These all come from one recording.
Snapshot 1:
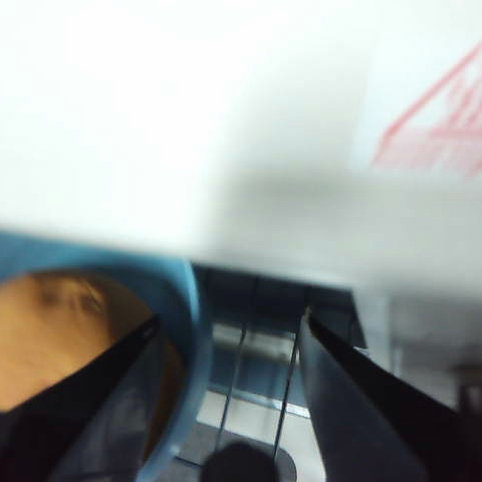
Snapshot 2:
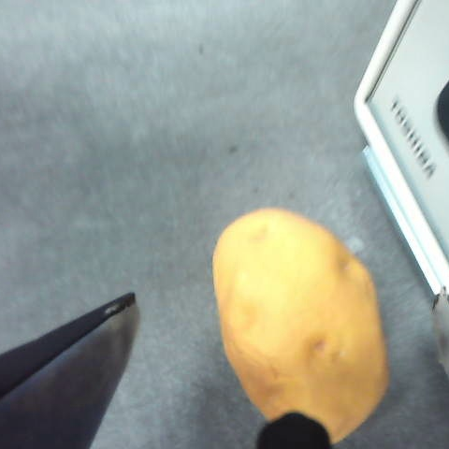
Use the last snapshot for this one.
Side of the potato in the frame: right.
